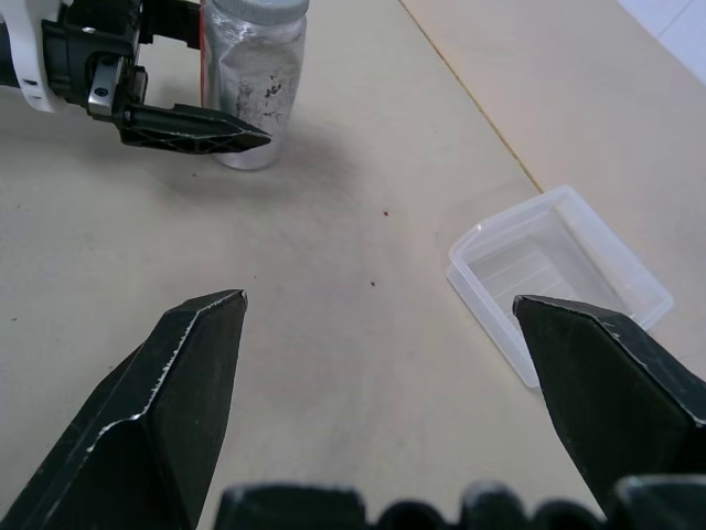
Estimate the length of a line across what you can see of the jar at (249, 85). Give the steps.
Real span ≈ 5.1 cm
Edges: (202, 85), (298, 85)
Span in the image = 298 − 202 = 96 px
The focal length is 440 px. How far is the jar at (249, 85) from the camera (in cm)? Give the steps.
Depth = focal length × real span / span in the image = 440 × 5.1 / 96 = 23.4 cm
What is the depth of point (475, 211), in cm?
30.9
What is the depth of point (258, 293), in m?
0.231
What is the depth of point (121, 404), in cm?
6.0
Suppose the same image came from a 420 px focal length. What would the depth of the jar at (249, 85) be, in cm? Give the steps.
Depth = focal length × real span / span in the image = 420 × 5.1 / 96 = 22.3 cm
